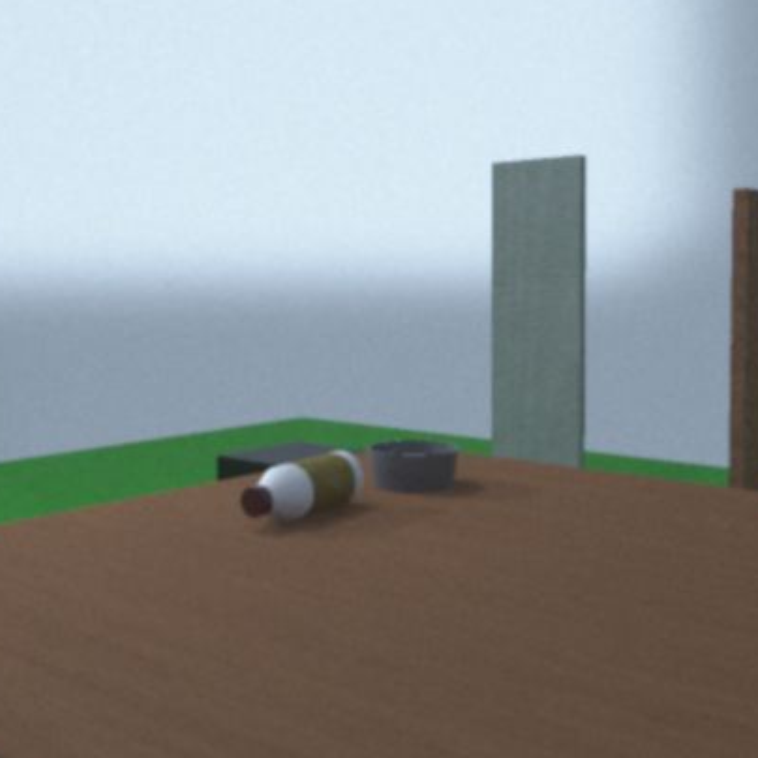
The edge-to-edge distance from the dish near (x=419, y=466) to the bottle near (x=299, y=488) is 6.3cm.
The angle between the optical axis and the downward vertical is 84 deg.
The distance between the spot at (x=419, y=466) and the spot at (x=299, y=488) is 18.9cm.
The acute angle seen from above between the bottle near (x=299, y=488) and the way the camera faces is 32 deg.
